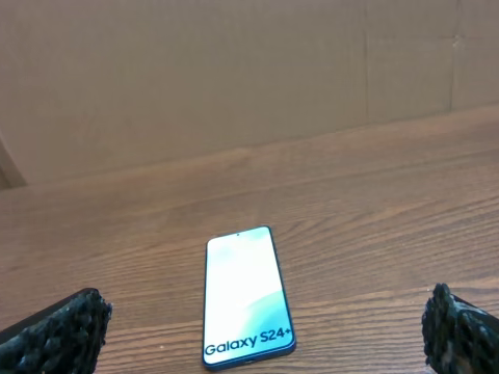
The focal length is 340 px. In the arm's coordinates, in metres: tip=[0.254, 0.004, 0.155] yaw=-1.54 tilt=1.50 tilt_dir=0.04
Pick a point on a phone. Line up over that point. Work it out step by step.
Phone: at (246, 323)
Spot straight below the gripper: below the image
Offset right in the image ≈ -0.045 m
Offset up in the image ≈ 0.122 m
Image right, in the arm's axes = (cos(yaw), sin(yaw)) = (cos(-1.54), sin(-1.54)) = (0.031, -1.000)
Image up, in the arm's axes = (-sin(yaw), cos(yaw)) = (1.000, 0.031)
Move = offset right * image right + offset up * image up = -0.045 * (0.031, -1.000) + 0.122 * (1.000, 0.031) = (0.121, 0.049) m
Target = tip + move = (0.254, 0.004) + (0.121, 0.049) = (0.375, 0.053) m
Distance to move = sqrt(0.121^2 + 0.049^2) = 0.131 m
Lined up before moving (within 0.02 m)? 0.131 >= 0.02, so no
